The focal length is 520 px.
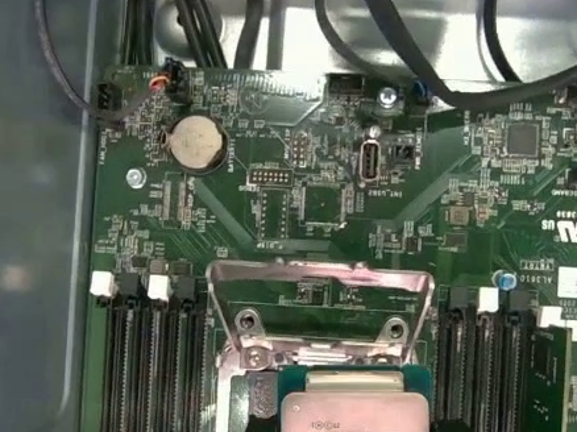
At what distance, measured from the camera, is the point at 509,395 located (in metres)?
0.18

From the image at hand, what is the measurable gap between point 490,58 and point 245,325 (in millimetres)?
146

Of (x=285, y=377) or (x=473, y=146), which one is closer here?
(x=285, y=377)

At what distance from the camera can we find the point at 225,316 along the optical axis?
0.20m

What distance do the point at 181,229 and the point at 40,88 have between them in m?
0.07

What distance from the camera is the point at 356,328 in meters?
0.20

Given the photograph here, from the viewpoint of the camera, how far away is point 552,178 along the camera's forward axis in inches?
7.56

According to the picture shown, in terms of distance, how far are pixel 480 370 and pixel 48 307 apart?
6.17 inches

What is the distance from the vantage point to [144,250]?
0.21 m

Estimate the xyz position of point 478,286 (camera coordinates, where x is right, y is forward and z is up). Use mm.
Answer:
(72, 192, -27)

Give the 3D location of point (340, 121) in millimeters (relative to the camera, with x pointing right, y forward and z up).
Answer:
(20, 202, 36)

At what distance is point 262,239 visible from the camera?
0.20 metres

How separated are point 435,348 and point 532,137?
8.9cm

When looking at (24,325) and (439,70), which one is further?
(439,70)

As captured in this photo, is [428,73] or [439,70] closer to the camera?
[428,73]

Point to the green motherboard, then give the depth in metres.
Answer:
(341, 181), 0.200 metres

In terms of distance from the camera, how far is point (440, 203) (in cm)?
19.6

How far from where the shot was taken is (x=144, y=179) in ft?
0.68
